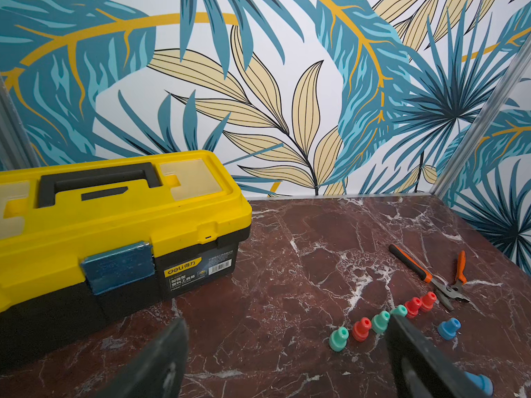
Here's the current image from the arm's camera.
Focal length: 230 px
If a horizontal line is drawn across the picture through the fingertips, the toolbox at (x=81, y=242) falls above it.
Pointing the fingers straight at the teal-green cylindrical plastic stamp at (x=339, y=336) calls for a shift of 8.3cm to the right and 26.8cm down.
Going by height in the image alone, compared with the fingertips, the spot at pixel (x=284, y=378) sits lower.
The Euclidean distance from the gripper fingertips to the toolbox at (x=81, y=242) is 26.6cm.
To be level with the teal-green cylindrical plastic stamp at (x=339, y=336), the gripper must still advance 17.1cm.
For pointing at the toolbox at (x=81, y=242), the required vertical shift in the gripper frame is down.
